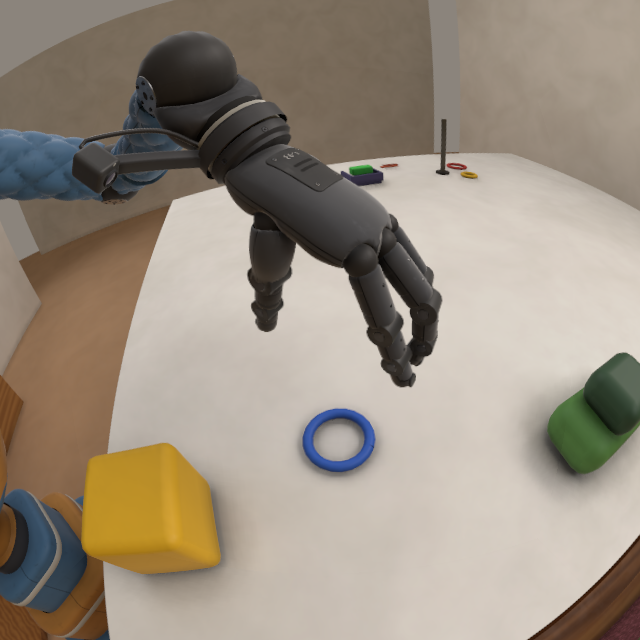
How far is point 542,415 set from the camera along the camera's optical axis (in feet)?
1.045

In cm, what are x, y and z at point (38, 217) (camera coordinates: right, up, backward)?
(-404.2, 147.2, -322.3)

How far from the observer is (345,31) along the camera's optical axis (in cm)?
308.2

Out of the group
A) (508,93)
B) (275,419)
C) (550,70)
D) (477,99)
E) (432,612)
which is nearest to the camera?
(432,612)

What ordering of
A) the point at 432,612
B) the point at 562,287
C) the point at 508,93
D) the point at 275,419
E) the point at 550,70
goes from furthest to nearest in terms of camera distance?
the point at 508,93 > the point at 550,70 > the point at 562,287 > the point at 275,419 > the point at 432,612

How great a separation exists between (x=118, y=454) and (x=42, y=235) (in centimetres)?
519.7

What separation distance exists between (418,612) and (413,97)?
532.7 centimetres

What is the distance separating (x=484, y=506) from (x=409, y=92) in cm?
518.5

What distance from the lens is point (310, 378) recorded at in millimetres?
412

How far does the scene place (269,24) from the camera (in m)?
2.811

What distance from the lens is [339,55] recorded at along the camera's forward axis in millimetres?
3296

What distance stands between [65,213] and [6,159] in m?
4.739

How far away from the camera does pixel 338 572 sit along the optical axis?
0.746ft

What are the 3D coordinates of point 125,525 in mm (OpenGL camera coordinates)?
(-148, -157, -180)

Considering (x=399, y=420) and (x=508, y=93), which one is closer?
(x=399, y=420)

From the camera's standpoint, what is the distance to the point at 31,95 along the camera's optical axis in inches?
87.36

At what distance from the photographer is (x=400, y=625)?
0.591 feet

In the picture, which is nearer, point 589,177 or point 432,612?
point 432,612

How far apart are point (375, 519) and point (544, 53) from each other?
2.787 meters

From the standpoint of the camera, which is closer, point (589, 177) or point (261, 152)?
point (261, 152)

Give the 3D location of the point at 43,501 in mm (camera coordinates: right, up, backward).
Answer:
(-579, -380, -422)

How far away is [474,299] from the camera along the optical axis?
50.2cm

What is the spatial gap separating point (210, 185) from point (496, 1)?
3934 mm
